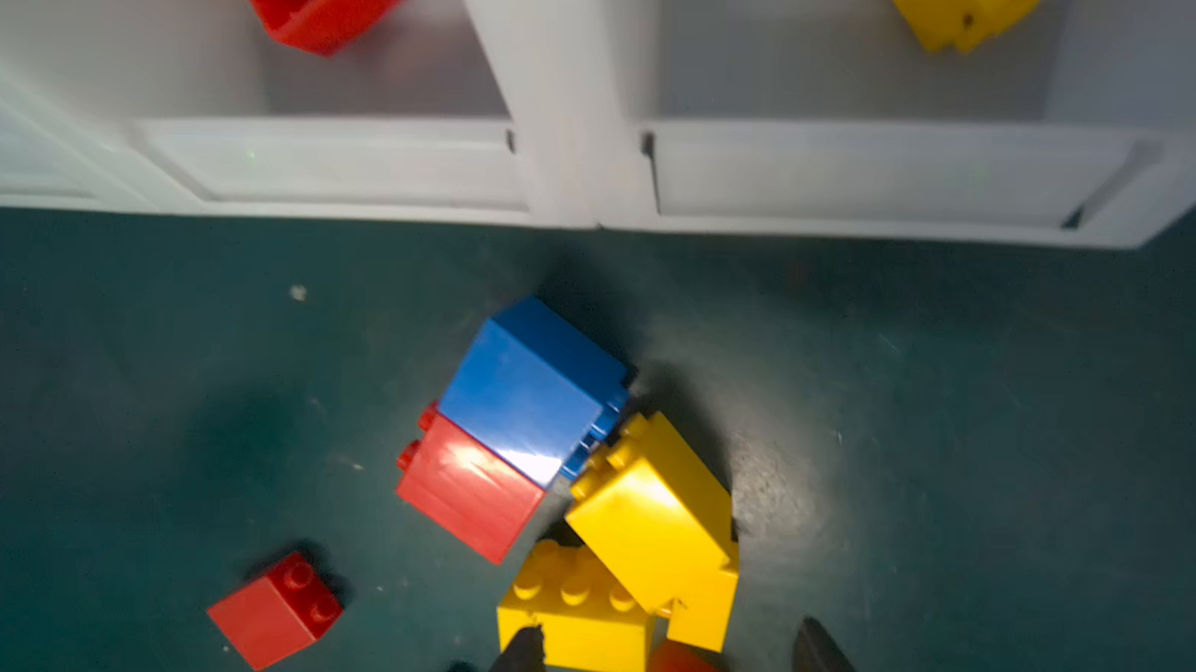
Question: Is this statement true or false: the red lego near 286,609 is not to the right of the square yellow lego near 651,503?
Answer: true

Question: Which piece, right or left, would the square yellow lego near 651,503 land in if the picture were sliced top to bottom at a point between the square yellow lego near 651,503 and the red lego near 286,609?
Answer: right

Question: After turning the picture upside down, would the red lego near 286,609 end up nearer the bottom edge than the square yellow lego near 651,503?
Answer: no

